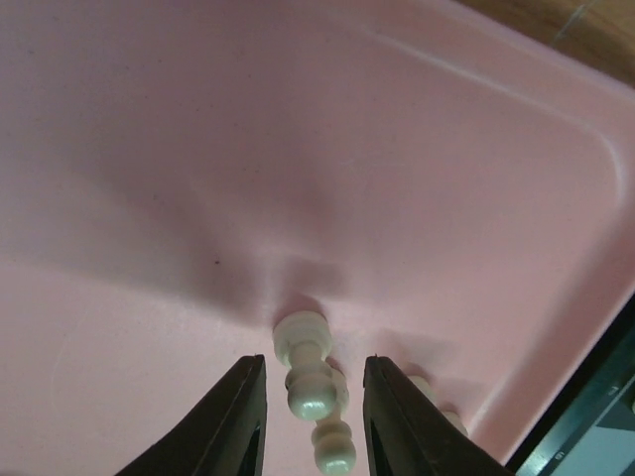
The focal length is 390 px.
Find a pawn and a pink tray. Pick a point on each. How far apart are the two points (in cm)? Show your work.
Pawn: pixel (303, 342), depth ≈ 10.1 cm
Pink tray: pixel (221, 166), depth ≈ 8.7 cm
Difference across the image ≈ 4.7 cm
Depth difference = 10.1 - 8.7 = 1.4 cm
Distance = sqrt(difference across the image^2 + depth difference^2) = sqrt(4.7^2 + 1.4^2) = 4.9 cm
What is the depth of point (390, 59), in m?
0.083
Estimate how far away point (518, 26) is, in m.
0.087
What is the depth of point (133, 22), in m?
0.072
